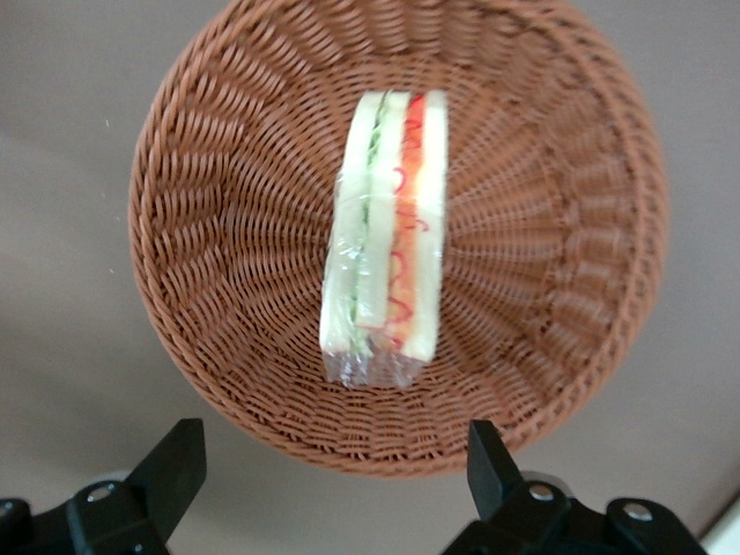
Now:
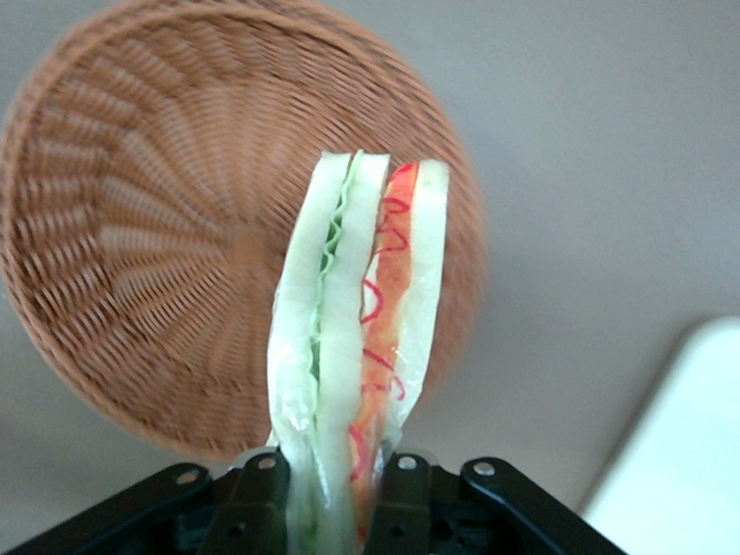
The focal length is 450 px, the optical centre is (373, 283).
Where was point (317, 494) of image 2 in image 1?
moved
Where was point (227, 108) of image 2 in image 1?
[379, 89]
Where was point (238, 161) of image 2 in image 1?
hidden
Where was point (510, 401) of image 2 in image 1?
[631, 425]
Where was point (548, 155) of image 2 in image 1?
[721, 165]
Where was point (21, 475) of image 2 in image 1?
[110, 454]
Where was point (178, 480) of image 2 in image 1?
on the gripper
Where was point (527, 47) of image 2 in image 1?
[722, 42]
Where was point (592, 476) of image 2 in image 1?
[709, 514]
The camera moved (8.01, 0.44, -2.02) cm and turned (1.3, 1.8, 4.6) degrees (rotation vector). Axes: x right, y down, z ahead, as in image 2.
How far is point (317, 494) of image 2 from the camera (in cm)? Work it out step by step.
In image 1: it moved, so can't triangulate
Depth ≈ 11.6 cm
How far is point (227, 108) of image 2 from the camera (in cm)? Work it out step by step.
In image 1: (379, 89)
Lens distortion: small
Without the rotation = (379, 89) rotated by (-1.3, -1.8, -4.6) degrees = (350, 102)
Shift in x = 350 - 227 = 123 px
Pixels from centre = 350 - 373 = -23 px
Depth = (focal length · move right - pixels from centre · move ahead) / shift = (450 · 8.01 - (-23) · (-2.02)) / 123 = (3604.5 - 46.46) / 123 = 3558.04 / 123 = 28.9 cm
